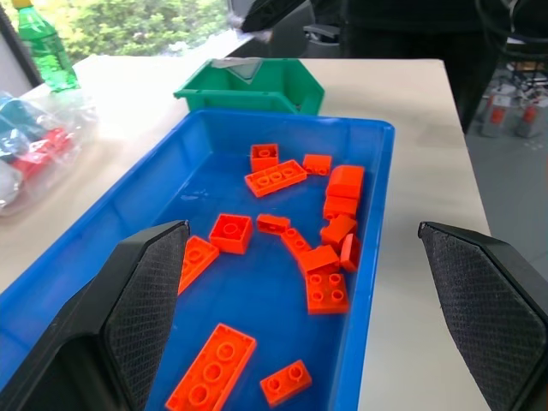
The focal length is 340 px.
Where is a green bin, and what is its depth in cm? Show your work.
Position in the image: (282, 86)
Edge pixels: (187, 82), (321, 87)
Size in the image = √((321 - 187)² + (87 - 82)²) = 134 px
Physical size ≈ 18.0 cm
Depth = focal length · physical size / size in the image = 340 · 18.0 / 134 = 45.7 cm
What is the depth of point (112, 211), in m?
0.279
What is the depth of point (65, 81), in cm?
58.3
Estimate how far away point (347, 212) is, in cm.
29.8
